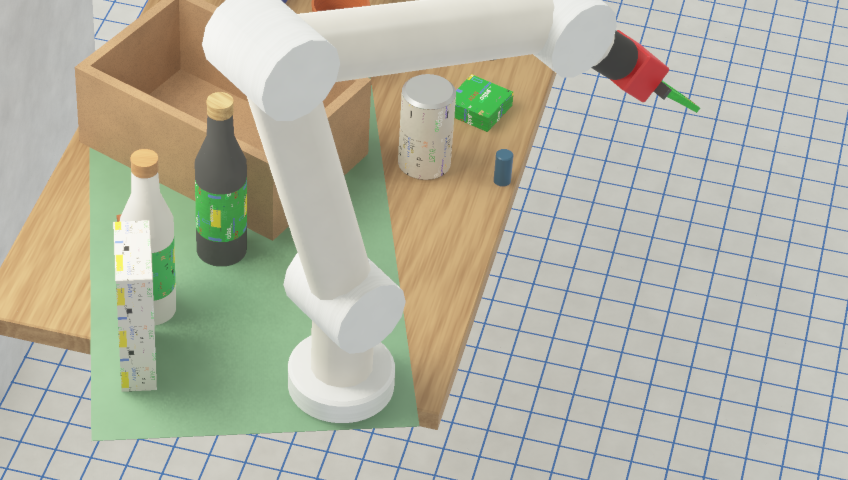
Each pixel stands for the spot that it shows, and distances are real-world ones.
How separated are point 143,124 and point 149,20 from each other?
0.530 feet

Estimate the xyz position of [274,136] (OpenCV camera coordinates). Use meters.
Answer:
(-0.147, -0.101, 2.358)

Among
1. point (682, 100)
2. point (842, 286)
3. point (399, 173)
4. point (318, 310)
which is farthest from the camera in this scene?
point (842, 286)

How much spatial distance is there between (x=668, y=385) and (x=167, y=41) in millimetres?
1186

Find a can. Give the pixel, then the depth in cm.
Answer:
(426,126), 291.6 cm

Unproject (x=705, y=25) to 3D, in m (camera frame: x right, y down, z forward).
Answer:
(0.533, -0.406, 4.556)

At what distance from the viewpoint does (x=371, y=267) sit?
259.2 cm

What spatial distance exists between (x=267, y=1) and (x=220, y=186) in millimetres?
500

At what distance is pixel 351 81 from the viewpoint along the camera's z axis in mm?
2932

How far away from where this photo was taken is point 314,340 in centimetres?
264.5

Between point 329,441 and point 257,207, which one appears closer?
point 257,207

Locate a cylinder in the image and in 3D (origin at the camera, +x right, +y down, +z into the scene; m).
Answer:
[503,167], at (0.098, -0.089, 2.956)

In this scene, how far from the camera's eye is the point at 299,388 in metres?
2.667

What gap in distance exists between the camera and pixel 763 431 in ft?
12.461

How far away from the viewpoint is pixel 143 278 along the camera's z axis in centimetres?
257.9

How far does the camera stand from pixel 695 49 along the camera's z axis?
4501 mm

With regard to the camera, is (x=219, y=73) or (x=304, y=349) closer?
(x=304, y=349)

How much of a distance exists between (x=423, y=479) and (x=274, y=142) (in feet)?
4.625

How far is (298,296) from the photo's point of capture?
8.549 ft
